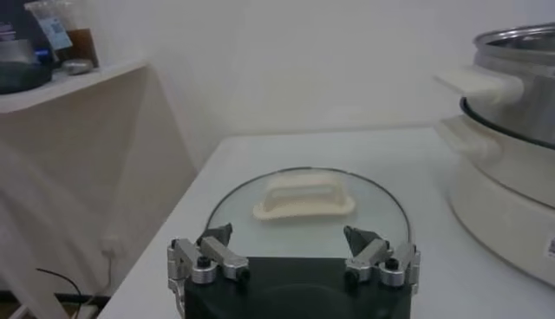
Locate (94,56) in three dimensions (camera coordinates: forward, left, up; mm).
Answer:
(577, 378, 212)

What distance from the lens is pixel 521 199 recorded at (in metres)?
0.28

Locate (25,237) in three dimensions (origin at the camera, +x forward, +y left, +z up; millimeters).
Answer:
(1014, 910, -273)

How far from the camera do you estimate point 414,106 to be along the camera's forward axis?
62.9 cm

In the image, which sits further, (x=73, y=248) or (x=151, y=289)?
(x=73, y=248)

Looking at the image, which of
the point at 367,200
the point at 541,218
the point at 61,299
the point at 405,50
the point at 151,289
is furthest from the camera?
the point at 61,299

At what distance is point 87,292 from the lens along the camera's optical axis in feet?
3.68

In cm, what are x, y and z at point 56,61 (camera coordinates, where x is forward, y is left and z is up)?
(55.5, 43.7, 19.4)

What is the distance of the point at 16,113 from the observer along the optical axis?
0.77 meters

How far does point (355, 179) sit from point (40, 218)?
106.8cm

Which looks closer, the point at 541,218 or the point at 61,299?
the point at 541,218

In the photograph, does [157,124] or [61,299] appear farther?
[61,299]

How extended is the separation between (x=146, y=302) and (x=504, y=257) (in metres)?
0.41

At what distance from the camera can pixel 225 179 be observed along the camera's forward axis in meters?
0.54

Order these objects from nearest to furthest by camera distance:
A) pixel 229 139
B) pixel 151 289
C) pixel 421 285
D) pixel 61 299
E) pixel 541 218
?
pixel 541 218
pixel 421 285
pixel 151 289
pixel 229 139
pixel 61 299

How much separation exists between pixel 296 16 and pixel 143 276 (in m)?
0.54

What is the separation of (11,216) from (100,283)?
37.9 centimetres

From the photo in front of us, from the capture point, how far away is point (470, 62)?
573 mm

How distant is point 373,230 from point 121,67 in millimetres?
585

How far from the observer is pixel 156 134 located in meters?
0.75

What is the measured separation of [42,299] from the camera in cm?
100.8

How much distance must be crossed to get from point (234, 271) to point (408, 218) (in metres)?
0.32

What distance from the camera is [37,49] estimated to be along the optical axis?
0.61 meters
